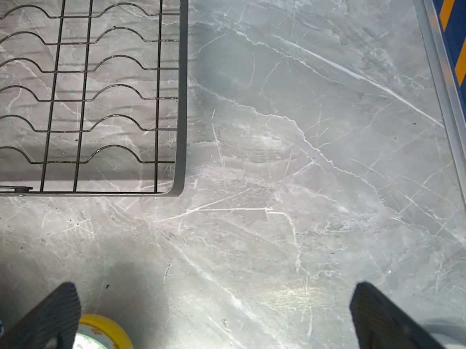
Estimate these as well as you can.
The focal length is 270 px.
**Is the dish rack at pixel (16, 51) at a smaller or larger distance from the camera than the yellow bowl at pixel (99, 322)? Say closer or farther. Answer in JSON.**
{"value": "farther"}

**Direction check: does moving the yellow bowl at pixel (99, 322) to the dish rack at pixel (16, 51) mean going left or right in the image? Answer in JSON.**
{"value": "left"}

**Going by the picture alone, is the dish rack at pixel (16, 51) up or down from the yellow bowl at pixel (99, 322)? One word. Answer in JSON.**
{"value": "up"}

